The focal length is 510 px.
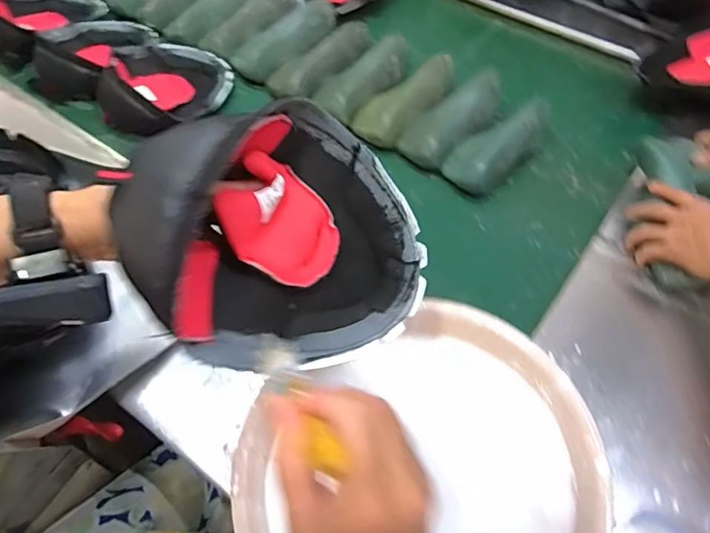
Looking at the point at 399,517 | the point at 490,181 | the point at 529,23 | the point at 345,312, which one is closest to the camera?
the point at 399,517

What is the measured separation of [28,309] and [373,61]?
2.504 ft

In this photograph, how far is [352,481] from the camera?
227 mm

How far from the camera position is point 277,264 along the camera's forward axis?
14.68 inches

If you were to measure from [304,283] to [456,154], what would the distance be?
1.757ft

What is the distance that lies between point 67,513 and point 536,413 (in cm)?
52.2

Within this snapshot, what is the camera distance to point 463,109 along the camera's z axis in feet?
2.81

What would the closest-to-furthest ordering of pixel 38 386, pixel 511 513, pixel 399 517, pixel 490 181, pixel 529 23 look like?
pixel 399 517
pixel 511 513
pixel 38 386
pixel 490 181
pixel 529 23

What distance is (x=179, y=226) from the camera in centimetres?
30.3

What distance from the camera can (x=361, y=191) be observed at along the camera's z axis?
41.3 cm

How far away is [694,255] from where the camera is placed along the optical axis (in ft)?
1.98

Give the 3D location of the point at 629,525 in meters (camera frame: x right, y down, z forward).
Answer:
(0.257, 0.242, 0.464)

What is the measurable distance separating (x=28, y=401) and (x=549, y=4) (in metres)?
1.22

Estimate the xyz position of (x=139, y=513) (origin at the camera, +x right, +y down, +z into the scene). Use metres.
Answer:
(-0.240, 0.275, 0.580)

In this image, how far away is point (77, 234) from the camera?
0.34 meters

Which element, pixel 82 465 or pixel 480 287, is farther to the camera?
pixel 480 287

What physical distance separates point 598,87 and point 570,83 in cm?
5.4

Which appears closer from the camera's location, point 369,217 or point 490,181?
point 369,217

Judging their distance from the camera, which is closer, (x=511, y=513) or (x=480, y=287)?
(x=511, y=513)

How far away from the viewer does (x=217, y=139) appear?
0.32 metres

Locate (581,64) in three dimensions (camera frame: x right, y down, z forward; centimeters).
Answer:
(46.2, -41.1, 101.6)

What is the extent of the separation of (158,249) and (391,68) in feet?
2.40

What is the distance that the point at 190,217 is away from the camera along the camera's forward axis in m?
0.30
